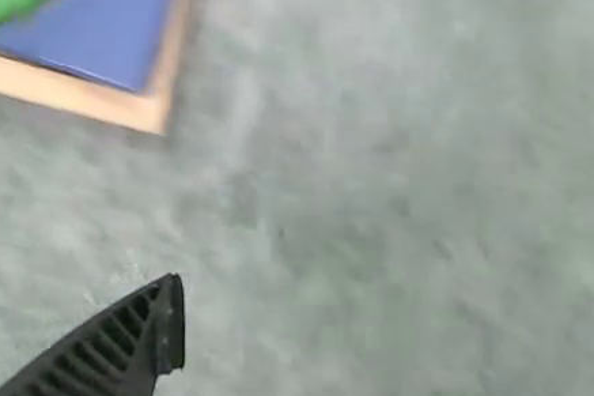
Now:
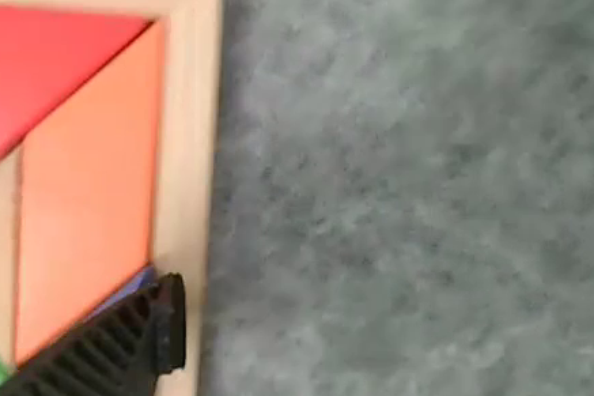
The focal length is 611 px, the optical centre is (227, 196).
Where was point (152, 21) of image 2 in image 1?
out of view
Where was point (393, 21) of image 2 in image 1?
out of view
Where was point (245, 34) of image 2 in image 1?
out of view
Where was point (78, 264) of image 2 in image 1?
out of view
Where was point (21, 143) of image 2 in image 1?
out of view
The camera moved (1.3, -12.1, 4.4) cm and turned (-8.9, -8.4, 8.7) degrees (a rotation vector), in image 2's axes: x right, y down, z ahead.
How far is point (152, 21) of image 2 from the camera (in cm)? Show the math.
In image 1: out of view, so can't triangulate
Estimated depth ≈ 11.5 cm
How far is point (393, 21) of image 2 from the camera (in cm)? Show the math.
In image 1: out of view, so can't triangulate
Estimated depth ≈ 12.4 cm
